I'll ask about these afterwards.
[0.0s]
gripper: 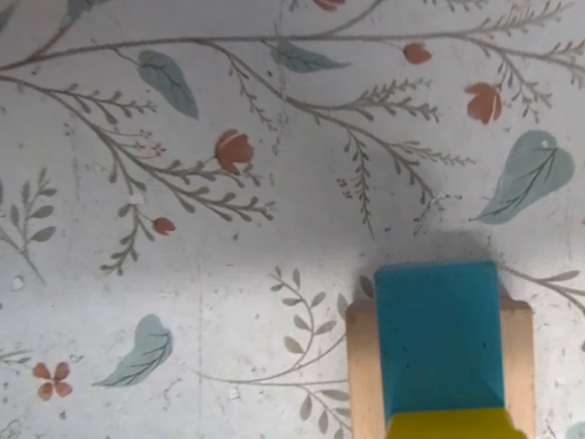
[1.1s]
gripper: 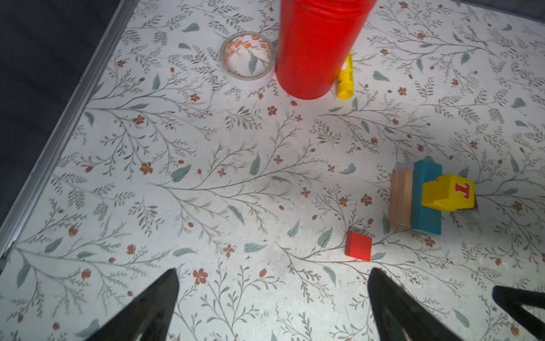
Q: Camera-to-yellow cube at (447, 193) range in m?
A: Estimated at 0.215 meters.
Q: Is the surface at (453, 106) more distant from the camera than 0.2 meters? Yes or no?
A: yes
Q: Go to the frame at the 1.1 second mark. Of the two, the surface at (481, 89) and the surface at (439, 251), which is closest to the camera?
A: The surface at (439, 251) is nearer the lens.
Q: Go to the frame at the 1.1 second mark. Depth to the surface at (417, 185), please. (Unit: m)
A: Looks like 0.259 meters.
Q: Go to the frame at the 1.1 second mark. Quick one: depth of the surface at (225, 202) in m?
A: Close to 0.278 meters.
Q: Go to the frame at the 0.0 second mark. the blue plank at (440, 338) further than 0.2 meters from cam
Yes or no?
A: no
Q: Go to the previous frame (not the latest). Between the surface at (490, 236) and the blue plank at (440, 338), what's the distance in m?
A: Approximately 0.051 meters.
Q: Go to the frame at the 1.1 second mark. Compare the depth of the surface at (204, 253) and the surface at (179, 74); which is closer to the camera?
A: That would be the surface at (204, 253).
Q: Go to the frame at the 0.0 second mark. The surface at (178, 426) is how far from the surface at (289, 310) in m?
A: ~0.050 meters
